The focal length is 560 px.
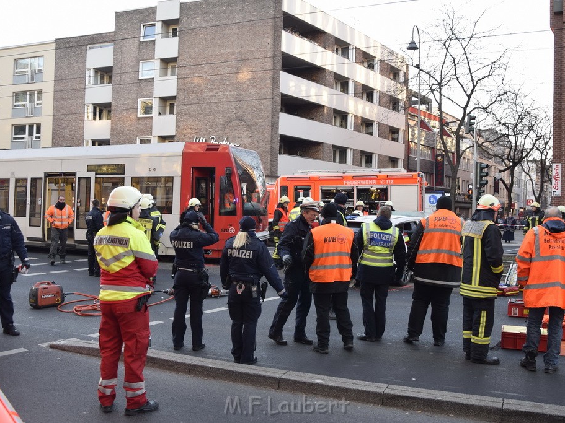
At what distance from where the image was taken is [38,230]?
18300 mm

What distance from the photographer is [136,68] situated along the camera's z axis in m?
40.4

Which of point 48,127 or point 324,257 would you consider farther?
point 48,127

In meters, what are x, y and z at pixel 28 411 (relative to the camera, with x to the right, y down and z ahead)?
(-2.25, 1.77, 4.95)

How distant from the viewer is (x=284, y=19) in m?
38.8

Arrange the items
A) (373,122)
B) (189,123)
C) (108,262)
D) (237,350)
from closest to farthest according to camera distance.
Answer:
(108,262) → (237,350) → (189,123) → (373,122)

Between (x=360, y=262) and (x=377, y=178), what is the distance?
1477 centimetres

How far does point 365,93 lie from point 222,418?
47.1 metres

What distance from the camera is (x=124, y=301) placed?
4876mm

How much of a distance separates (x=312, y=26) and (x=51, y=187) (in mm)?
27319

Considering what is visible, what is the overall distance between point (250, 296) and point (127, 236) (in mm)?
1770

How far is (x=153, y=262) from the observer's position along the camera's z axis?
5.05 meters

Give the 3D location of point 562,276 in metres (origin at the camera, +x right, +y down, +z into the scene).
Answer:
(3.11, 0.72, 6.16)

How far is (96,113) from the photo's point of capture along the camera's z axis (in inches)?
1710

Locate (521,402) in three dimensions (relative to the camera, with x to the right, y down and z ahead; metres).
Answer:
(2.13, 1.71, 4.96)

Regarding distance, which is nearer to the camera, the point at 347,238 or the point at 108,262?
the point at 108,262

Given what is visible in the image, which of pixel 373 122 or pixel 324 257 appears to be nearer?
pixel 324 257

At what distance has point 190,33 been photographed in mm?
38540

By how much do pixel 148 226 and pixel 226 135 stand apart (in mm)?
26099

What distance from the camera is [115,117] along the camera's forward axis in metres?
41.4

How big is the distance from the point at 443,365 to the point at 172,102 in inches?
1433

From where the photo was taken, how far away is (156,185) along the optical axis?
16.5 meters

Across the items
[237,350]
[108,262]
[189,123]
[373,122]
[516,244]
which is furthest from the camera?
[373,122]
